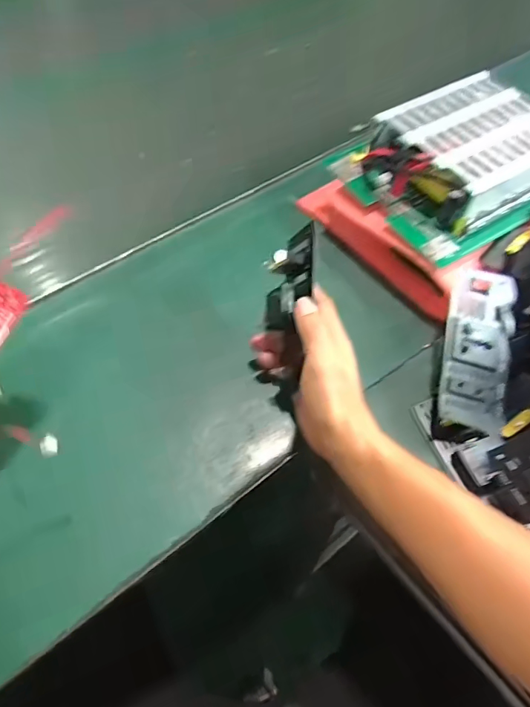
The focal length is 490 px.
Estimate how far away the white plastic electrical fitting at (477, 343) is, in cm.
41.5
